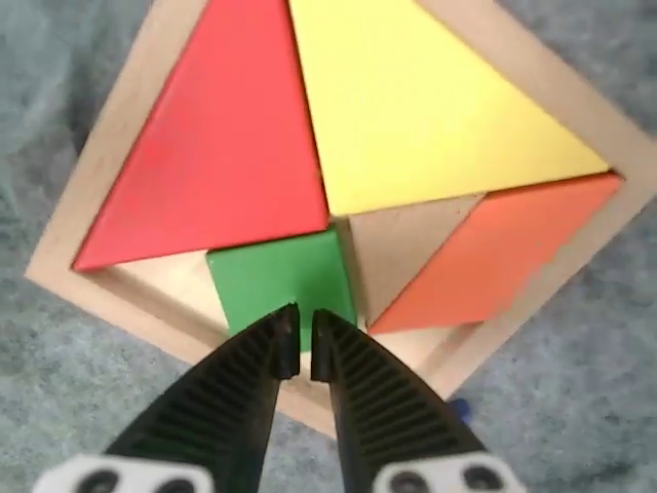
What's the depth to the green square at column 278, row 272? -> 12.4 centimetres from the camera.
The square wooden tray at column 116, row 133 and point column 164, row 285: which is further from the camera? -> Point column 164, row 285, it's more distant.
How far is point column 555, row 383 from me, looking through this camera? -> I'd say 15.1 centimetres.
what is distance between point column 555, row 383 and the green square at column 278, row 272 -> Best guess: 9.8 centimetres.
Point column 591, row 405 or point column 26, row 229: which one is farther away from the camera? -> Point column 591, row 405, it's more distant.
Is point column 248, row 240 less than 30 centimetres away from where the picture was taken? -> yes
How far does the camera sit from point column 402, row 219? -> The depth is 11.8 centimetres.
